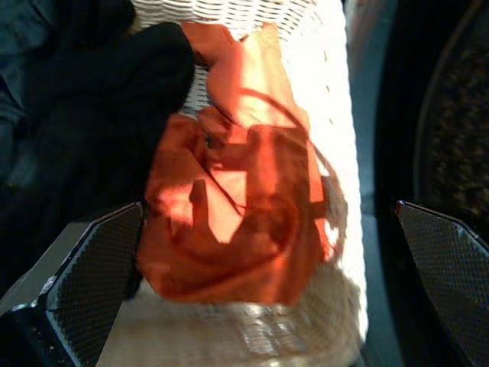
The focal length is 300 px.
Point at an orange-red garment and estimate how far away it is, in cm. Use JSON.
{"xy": [234, 183], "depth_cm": 23.7}
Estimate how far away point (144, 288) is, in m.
0.258
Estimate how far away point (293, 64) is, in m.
0.242
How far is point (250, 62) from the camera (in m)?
0.237
